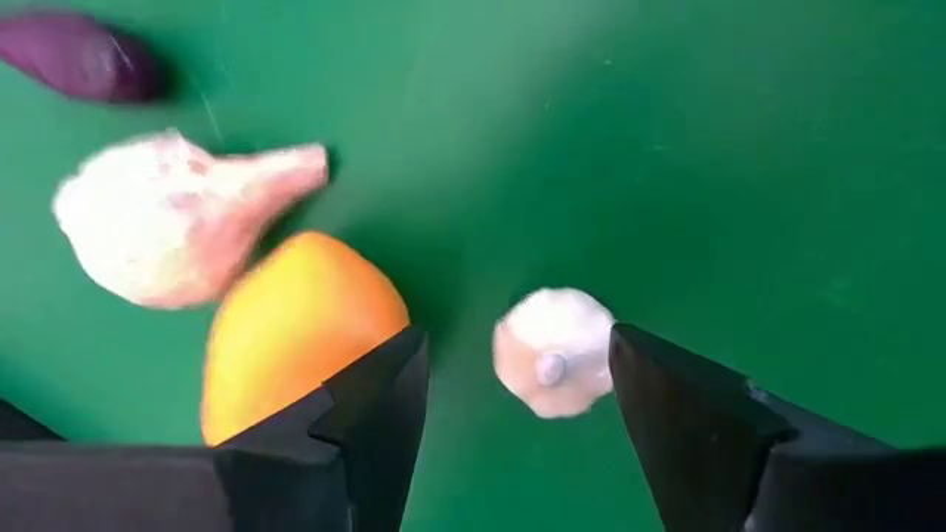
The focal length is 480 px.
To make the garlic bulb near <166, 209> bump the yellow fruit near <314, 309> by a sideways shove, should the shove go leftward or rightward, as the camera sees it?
rightward
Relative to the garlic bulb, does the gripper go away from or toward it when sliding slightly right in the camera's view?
away from
